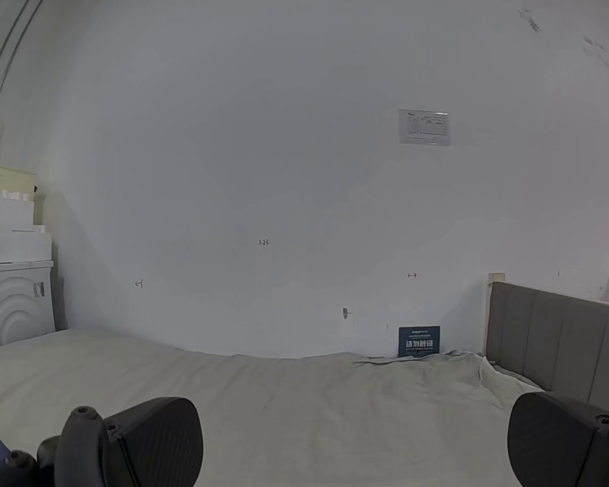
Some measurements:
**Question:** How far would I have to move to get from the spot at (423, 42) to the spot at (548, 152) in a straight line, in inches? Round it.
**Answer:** roughly 32 inches

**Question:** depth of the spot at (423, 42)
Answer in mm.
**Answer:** I'd say 1172 millimetres.

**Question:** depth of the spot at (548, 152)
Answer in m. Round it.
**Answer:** The depth is 1.08 metres.

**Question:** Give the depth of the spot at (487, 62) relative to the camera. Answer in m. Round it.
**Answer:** About 1.13 metres.

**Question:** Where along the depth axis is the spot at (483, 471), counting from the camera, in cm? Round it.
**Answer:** Its depth is about 38 centimetres.

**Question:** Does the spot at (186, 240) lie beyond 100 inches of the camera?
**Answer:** no

